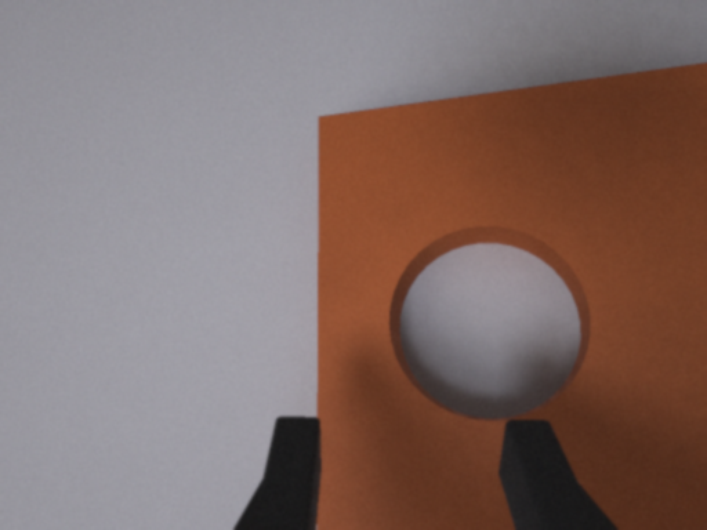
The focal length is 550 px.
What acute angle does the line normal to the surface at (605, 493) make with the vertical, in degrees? 0 degrees
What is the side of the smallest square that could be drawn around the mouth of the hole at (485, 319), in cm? 4.8 cm
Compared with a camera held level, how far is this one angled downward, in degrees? 70 degrees
